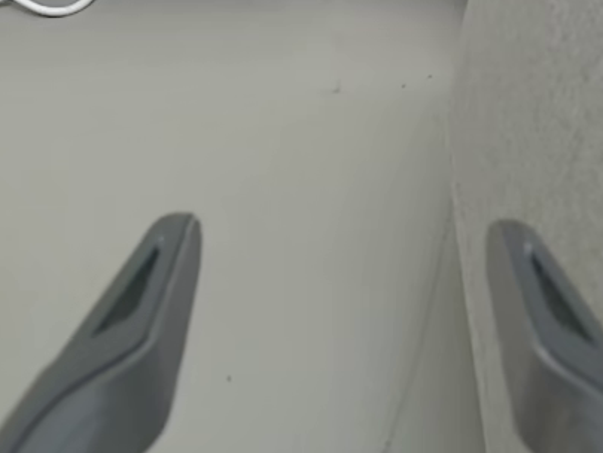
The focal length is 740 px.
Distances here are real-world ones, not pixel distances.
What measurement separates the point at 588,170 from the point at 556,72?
4.0cm

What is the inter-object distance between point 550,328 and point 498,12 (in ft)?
0.679

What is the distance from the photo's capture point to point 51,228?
0.487m

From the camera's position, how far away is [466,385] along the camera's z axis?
0.411m

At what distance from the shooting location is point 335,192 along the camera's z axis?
503 mm

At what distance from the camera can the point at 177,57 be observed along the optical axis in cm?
59.5

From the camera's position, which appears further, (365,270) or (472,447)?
(365,270)

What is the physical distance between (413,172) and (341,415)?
189 mm

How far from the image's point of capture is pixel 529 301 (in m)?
0.086

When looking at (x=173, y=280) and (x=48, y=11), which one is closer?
(x=173, y=280)

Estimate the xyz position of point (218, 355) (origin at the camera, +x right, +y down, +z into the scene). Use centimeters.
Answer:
(-4.8, 7.4, 42.7)

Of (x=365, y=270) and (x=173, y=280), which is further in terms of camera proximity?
(x=365, y=270)

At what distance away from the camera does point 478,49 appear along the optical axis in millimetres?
293

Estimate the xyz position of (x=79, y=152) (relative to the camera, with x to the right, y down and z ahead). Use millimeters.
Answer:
(-158, -53, 530)

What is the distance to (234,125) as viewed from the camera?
0.544 meters

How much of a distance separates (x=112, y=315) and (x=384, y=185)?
42.5cm

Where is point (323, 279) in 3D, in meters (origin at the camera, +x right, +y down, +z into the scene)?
(0.014, 0.033, 0.459)

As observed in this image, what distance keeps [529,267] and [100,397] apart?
0.054 metres

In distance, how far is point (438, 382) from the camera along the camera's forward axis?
0.413 m

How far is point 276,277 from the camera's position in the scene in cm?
45.9

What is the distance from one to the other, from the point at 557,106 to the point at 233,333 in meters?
0.282

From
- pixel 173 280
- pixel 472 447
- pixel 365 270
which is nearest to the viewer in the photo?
pixel 173 280

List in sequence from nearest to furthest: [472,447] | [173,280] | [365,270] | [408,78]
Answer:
[173,280]
[472,447]
[365,270]
[408,78]
